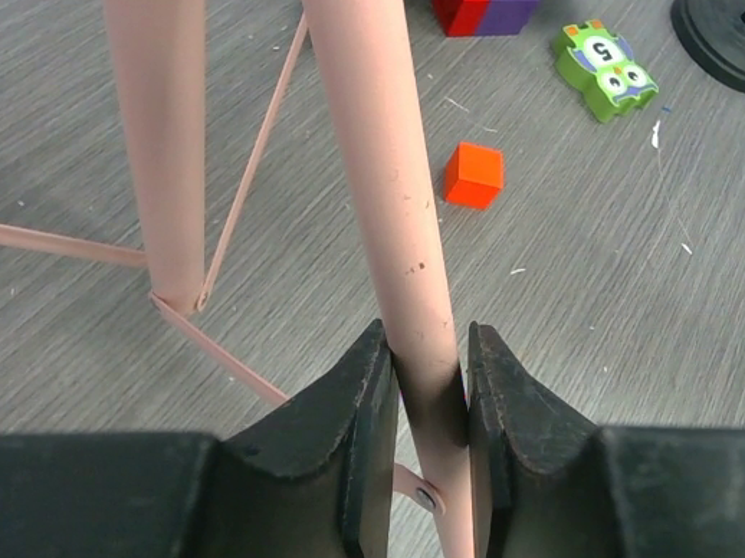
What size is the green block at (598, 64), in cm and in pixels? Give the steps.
Actual size ~ 7.2 cm
Edges: (565, 26), (635, 107)
Size in pixels = sqrt((635 - 565)**2 + (107 - 26)**2) = 107 px
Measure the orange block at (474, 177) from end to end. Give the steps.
Actual size ~ 3.3 cm
Edges: (468, 207), (481, 148)
Size in pixels = sqrt((481 - 468)**2 + (207 - 148)**2) = 60 px
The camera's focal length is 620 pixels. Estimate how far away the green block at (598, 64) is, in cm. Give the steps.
Depth = focal length * actual size / size in pixels = 620 * 7.2 / 107 = 41.7 cm
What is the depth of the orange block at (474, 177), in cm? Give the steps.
Depth = focal length * actual size / size in pixels = 620 * 3.3 / 60 = 34.1 cm
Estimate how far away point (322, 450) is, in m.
0.07
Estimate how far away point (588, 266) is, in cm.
36.0
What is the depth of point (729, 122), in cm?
46.5
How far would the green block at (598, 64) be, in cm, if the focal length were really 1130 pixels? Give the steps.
Depth = focal length * actual size / size in pixels = 1130 * 7.2 / 107 = 76.0 cm
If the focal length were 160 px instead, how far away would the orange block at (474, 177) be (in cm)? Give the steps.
Depth = focal length * actual size / size in pixels = 160 * 3.3 / 60 = 8.8 cm
